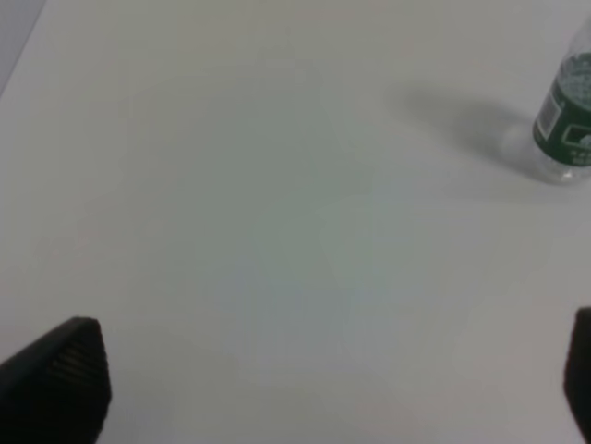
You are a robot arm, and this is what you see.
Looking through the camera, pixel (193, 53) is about 19.0 inches away.
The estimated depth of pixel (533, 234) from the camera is 14.8 inches.
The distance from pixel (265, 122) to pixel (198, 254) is 5.0 inches.
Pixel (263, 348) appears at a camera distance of 12.9 inches.
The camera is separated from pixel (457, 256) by 14.4 inches.
